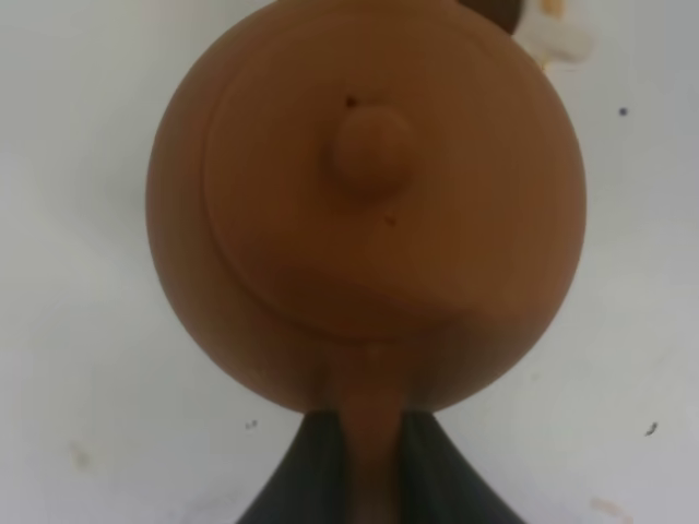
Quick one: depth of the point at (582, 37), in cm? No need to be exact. 22 cm
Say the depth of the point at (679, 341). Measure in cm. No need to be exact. 24 cm
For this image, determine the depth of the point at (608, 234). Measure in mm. 235 mm
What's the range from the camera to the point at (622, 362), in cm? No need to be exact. 24 cm
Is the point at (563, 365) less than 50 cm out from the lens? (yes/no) Yes
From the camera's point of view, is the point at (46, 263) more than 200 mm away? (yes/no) Yes
